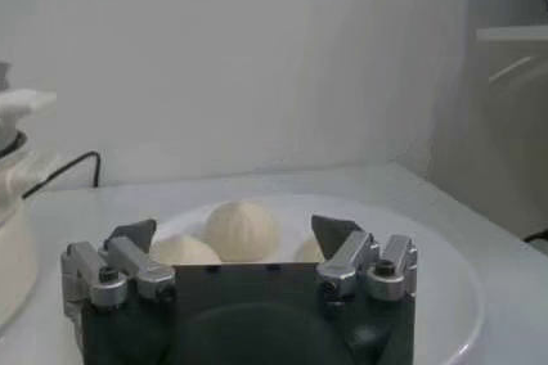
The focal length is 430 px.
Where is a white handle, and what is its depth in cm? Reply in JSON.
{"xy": [3, 108], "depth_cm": 32.7}
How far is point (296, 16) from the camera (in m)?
0.660
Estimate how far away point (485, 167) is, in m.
0.736
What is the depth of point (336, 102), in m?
0.694
